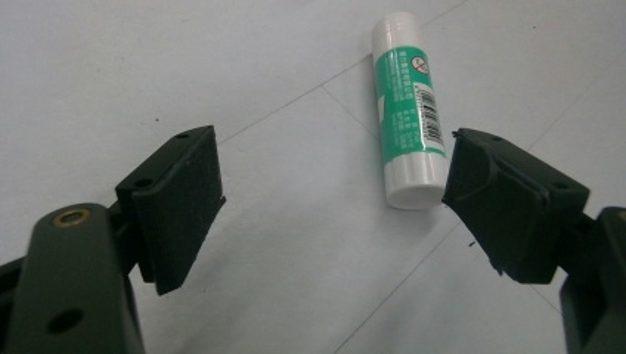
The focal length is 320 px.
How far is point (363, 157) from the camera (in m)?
0.147
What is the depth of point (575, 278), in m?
0.069
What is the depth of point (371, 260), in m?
0.125
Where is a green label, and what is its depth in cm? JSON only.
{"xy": [409, 124], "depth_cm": 12.8}
